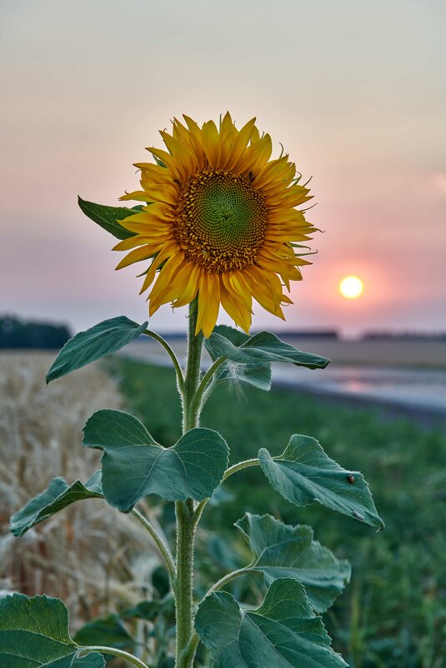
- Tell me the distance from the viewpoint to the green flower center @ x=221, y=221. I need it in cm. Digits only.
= 100.3
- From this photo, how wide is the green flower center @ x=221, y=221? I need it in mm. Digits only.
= 87
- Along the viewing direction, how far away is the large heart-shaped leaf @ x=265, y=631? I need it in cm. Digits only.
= 93.6
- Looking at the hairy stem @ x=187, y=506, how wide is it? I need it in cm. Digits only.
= 1.6
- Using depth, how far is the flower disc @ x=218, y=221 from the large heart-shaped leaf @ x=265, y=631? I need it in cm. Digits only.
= 37.8
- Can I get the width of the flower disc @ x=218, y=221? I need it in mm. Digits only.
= 201
